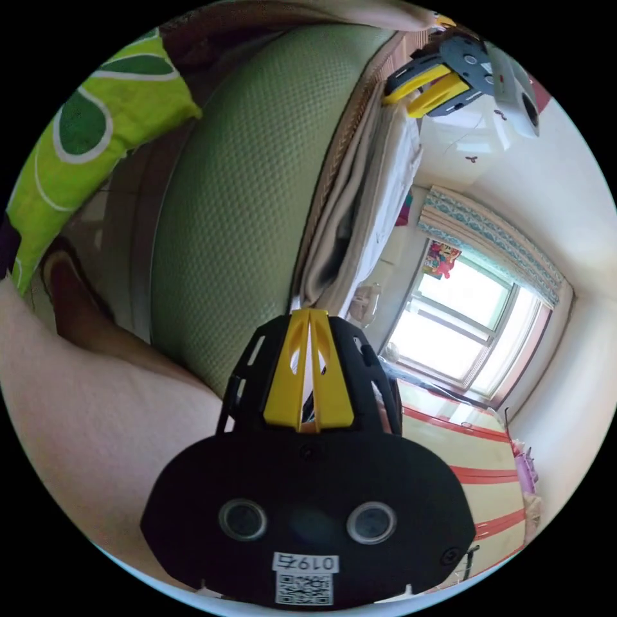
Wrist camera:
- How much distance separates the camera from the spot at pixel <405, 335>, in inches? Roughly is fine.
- 107 in
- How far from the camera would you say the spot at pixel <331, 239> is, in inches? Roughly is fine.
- 10 in
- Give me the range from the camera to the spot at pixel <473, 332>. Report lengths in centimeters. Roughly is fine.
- 223 cm
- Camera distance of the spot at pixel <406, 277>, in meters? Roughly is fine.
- 2.23 m
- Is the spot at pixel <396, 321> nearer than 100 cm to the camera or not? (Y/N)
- N
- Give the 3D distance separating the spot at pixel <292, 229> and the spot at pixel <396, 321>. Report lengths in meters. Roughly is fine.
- 2.54 m
